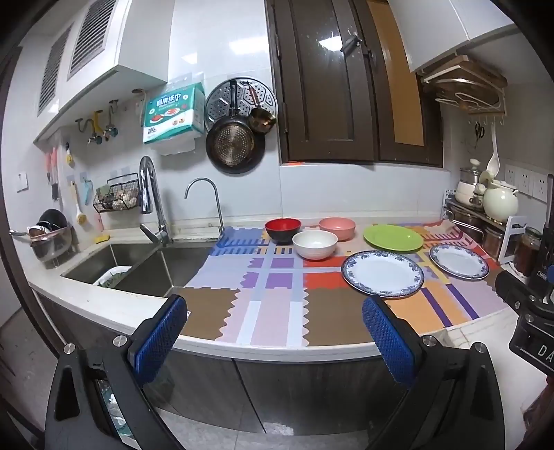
Tell me the distance from the camera to the wall seen at column 190, row 166. I need it in cm. Number only.
Answer:
76.1
What's the camera depth reading for the steel sink seen at column 145, row 266 (cm)? Number only.
Answer:
67.7
Depth of the spot at column 384, row 230 from the viewer (cm)? Number only.
Answer:
68.7
